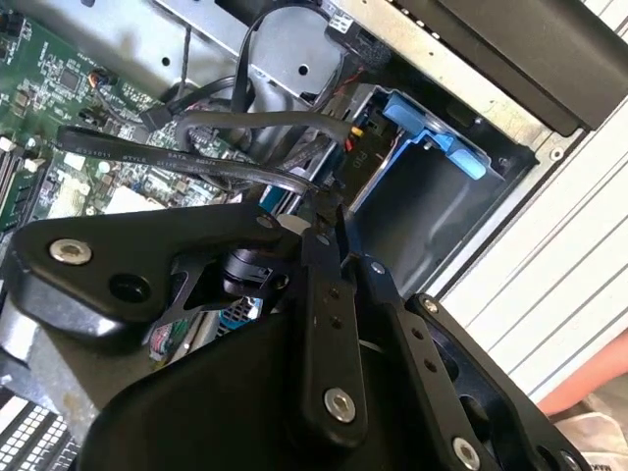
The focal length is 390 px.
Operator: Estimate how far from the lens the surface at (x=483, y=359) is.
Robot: roughly 3.9 inches
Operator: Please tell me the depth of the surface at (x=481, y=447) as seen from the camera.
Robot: roughly 2.6 inches
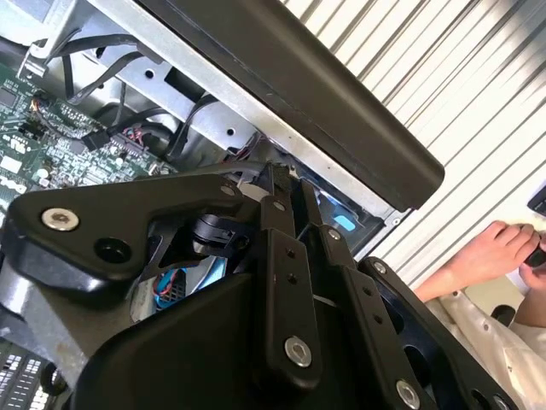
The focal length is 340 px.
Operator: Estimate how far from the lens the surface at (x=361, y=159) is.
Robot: roughly 7.0 inches
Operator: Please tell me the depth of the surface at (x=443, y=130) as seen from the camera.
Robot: roughly 14.9 inches
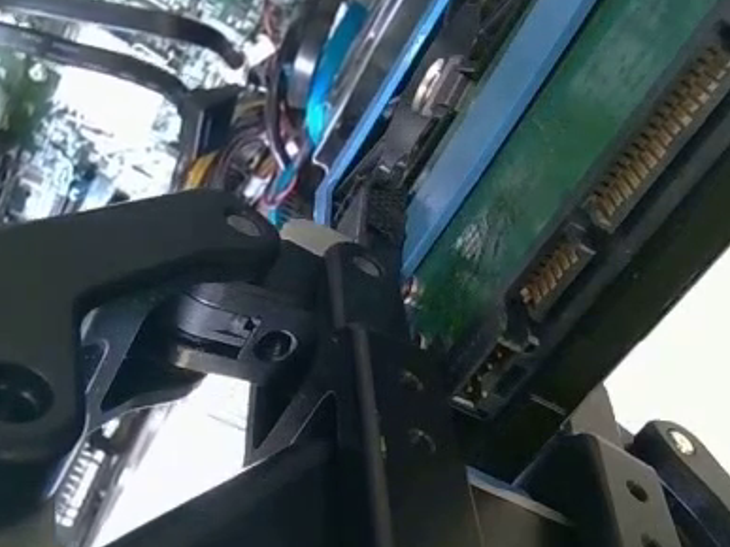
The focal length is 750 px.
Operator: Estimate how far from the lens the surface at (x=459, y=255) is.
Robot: roughly 5.0 inches
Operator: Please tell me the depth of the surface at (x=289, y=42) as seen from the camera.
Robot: roughly 11.0 inches
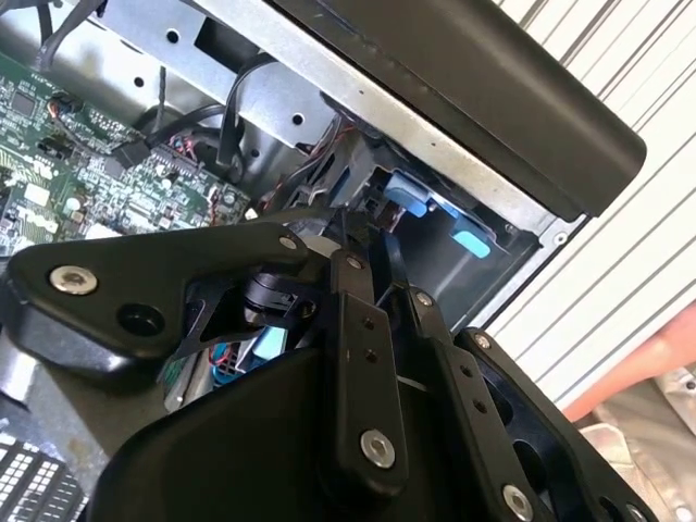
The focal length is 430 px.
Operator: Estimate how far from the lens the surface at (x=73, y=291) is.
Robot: roughly 2.6 inches
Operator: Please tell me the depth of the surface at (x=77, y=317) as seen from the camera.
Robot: roughly 2.4 inches
